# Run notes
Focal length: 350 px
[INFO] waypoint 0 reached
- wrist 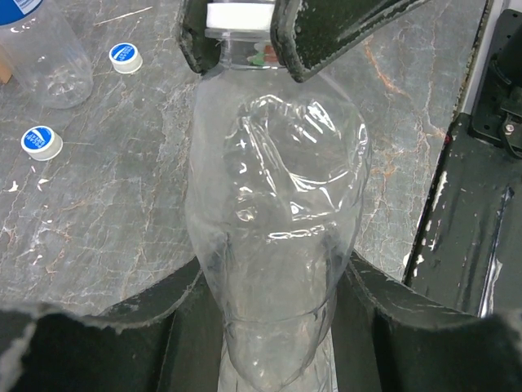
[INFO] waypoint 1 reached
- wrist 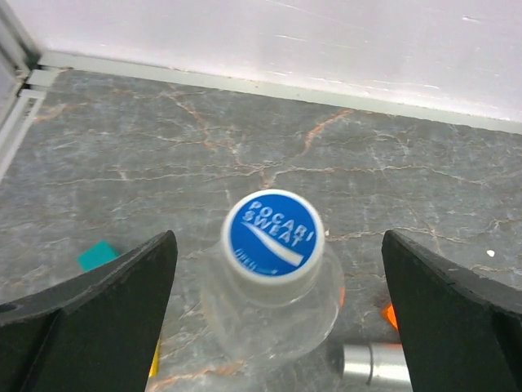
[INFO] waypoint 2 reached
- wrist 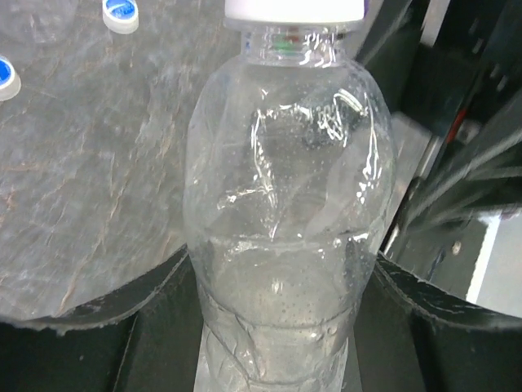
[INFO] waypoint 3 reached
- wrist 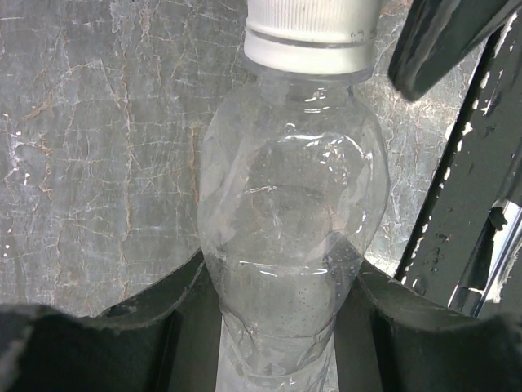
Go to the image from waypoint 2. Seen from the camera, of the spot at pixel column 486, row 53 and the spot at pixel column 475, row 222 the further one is the spot at pixel column 475, row 222.
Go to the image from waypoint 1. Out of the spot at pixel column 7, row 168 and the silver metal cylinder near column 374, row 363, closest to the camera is the silver metal cylinder near column 374, row 363.
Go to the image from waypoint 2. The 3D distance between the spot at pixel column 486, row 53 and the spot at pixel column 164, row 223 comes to 25.0 cm.
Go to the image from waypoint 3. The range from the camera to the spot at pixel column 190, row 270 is 10.3 cm.
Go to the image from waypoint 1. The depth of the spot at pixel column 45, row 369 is 6.9 cm.
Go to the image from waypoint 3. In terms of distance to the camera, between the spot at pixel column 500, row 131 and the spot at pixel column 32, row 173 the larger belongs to the spot at pixel column 32, row 173.
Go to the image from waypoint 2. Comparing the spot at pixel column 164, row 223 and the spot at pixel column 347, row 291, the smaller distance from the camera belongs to the spot at pixel column 347, row 291.
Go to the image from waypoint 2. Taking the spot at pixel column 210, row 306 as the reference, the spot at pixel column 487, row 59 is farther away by 5.8 cm.
